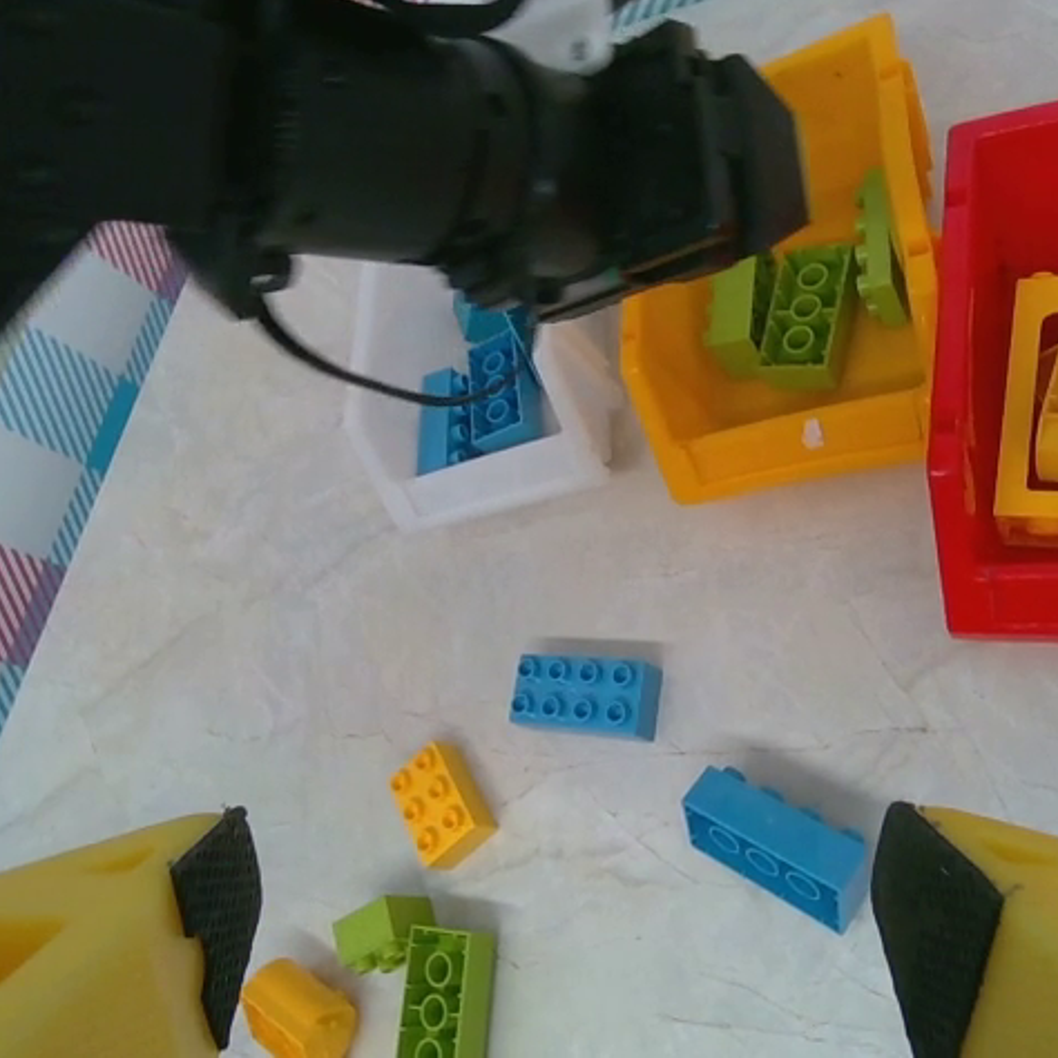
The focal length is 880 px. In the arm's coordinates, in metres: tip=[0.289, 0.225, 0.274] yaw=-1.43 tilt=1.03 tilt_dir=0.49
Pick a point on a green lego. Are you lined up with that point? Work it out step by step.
Green lego: at (373, 934)
Spot straight below the gripper: (945, 938)
Gap right in the picture: about -0.224 m
Gap up in the picture: about 0.007 m
Picture right, in the arm's axes = (cos(yaw), sin(yaw)) = (cos(-1.43), sin(-1.43)) = (0.140, -0.990)
Picture up, in the arm's axes = (-sin(yaw), cos(yaw)) = (0.990, 0.140)
Move = gap right * picture right + gap up * picture up = -0.224 * (0.140, -0.990) + 0.007 * (0.990, 0.140) = (-0.024, 0.223) m
Goal = tip + move = (0.289, 0.225) + (-0.024, 0.223) = (0.265, 0.448) m
Distance to move = sqrt((-0.024)^2 + 0.223^2) = 0.224 m
Lined up (within 0.02 m)? 0.224 >= 0.02, so no
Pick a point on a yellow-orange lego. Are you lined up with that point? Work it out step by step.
Yellow-orange lego: at (438, 800)
Spot straight below the gripper: (945, 938)
Gap right in the picture: about -0.199 m
Gap up in the picture: about 0.062 m
Picture right, in the arm's axes = (cos(yaw), sin(yaw)) = (cos(-1.43), sin(-1.43)) = (0.140, -0.990)
Picture up, in the arm's axes = (-sin(yaw), cos(yaw)) = (0.990, 0.140)
Move = gap right * picture right + gap up * picture up = -0.199 * (0.140, -0.990) + 0.062 * (0.990, 0.140) = (0.034, 0.206) m
Goal = tip + move = (0.289, 0.225) + (0.034, 0.206) = (0.323, 0.431) m
Distance to move = sqrt(0.034^2 + 0.206^2) = 0.209 m
Lined up (within 0.02 m)? 0.209 >= 0.02, so no
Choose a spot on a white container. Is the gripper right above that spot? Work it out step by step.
White container: at (409, 333)
Spot straight below the gripper: (945, 938)
Gap right in the picture: about -0.211 m
Gap up in the picture: about 0.310 m
Picture right, in the arm's axes = (cos(yaw), sin(yaw)) = (cos(-1.43), sin(-1.43)) = (0.140, -0.990)
Picture up, in the arm's axes = (-sin(yaw), cos(yaw)) = (0.990, 0.140)
Move = gap right * picture right + gap up * picture up = -0.211 * (0.140, -0.990) + 0.310 * (0.990, 0.140) = (0.277, 0.252) m
Goal = tip + move = (0.289, 0.225) + (0.277, 0.252) = (0.566, 0.477) m
Distance to move = sqrt(0.277^2 + 0.252^2) = 0.374 m
Lined up (within 0.02 m)? 0.374 >= 0.02, so no
